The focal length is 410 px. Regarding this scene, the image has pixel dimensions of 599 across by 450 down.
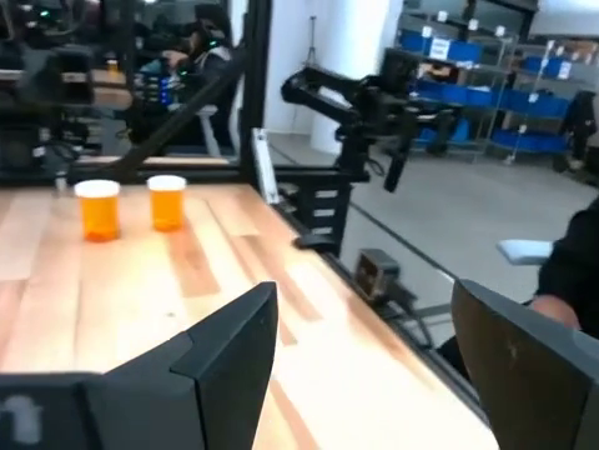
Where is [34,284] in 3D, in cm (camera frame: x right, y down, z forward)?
(-25.9, 5.8, 41.6)

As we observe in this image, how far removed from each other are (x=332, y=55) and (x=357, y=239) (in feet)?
6.648

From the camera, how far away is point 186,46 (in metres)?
2.160

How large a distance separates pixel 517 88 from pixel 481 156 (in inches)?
40.45

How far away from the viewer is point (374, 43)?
382.8 centimetres

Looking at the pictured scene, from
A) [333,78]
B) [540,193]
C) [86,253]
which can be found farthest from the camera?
[540,193]

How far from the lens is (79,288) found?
417mm

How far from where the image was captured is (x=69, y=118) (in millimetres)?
663

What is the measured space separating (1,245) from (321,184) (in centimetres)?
55.2

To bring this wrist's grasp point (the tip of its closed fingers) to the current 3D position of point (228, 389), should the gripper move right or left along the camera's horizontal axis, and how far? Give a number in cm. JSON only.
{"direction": "left", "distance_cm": 3.2}

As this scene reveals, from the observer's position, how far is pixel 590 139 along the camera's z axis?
15.694 feet

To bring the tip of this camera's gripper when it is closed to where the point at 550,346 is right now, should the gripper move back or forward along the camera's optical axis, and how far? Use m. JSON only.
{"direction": "back", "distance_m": 0.045}

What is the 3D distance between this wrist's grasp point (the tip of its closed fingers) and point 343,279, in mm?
392

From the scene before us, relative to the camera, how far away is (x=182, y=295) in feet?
1.401

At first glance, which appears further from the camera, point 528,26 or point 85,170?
point 528,26

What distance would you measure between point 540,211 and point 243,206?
413.6 cm

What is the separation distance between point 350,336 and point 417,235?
273.6 cm

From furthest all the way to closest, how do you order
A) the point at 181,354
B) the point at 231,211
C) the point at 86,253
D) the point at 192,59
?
the point at 192,59 → the point at 231,211 → the point at 86,253 → the point at 181,354

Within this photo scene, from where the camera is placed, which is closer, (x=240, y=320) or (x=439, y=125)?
(x=240, y=320)

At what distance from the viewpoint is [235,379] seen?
76 mm

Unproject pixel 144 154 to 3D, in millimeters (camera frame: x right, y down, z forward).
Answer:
(-267, -122, 723)

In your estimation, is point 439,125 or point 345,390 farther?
point 439,125

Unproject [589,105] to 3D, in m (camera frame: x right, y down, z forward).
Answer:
(3.593, -1.480, 4.694)

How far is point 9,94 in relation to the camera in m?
0.494

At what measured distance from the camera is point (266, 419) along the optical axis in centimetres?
29.2

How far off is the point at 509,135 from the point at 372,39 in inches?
98.03

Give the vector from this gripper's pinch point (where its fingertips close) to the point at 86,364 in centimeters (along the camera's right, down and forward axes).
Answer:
(-18.3, 8.7, 21.5)
